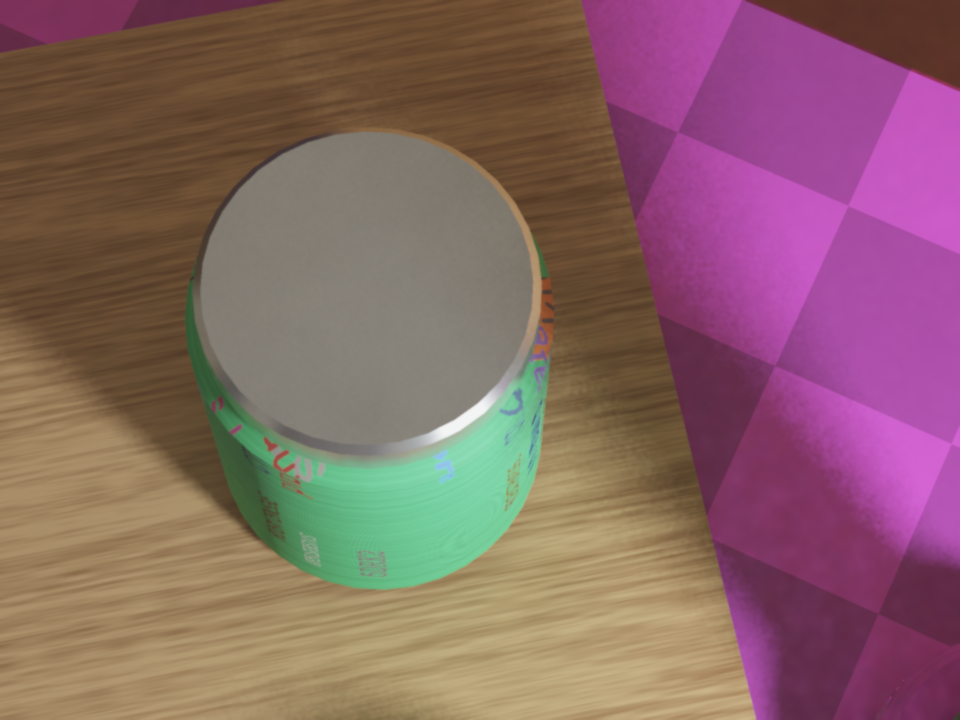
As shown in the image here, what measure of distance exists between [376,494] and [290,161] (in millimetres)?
81

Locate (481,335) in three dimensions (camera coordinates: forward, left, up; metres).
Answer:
(0.608, 0.000, 0.006)

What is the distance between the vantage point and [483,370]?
0.606 metres

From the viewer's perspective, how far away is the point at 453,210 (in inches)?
24.34

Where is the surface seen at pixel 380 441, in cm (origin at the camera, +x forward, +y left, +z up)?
(60.0, 2.3, -1.9)

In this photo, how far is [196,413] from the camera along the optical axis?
28.88 inches

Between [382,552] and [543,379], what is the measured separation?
0.072 metres

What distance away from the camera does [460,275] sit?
61.3 cm

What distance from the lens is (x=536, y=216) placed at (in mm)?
753

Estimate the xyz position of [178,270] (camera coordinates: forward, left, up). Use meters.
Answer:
(0.747, 0.086, 0.025)

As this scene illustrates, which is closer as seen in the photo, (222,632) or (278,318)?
(278,318)

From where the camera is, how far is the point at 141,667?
711 mm

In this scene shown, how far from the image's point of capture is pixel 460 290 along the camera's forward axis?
2.008 feet

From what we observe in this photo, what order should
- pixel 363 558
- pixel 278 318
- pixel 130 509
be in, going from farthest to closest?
pixel 130 509
pixel 363 558
pixel 278 318

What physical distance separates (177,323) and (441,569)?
0.351 ft

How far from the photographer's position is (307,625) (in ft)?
2.346

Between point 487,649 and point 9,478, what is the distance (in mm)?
141

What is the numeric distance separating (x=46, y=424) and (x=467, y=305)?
0.564 ft

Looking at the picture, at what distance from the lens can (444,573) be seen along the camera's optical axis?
71.0 centimetres

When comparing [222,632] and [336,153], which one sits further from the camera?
[222,632]

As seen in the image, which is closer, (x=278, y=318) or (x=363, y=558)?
(x=278, y=318)

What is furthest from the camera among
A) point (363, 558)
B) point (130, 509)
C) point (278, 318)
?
point (130, 509)

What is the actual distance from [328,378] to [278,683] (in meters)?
0.135
